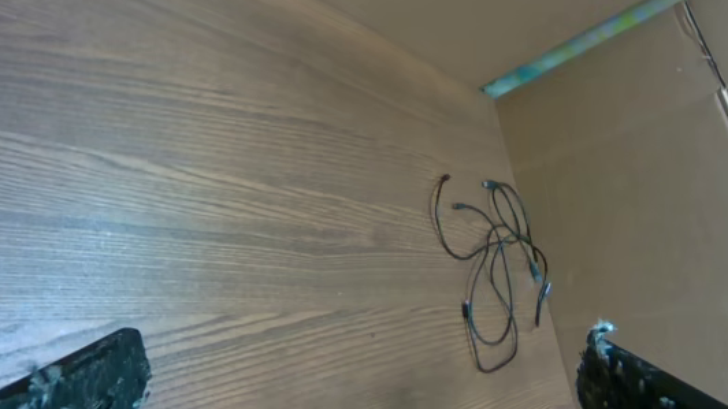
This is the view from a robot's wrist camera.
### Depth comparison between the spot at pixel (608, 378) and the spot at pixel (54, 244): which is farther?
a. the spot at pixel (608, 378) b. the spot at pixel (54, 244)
b

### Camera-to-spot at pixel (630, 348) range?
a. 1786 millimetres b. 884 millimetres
b

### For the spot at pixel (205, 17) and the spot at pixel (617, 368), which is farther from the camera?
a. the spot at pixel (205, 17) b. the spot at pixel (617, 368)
a

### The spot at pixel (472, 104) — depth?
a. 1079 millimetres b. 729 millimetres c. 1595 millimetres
a

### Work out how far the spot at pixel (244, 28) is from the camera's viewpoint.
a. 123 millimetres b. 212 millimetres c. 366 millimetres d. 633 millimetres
d

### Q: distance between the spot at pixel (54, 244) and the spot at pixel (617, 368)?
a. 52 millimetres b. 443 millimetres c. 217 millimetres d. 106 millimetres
b

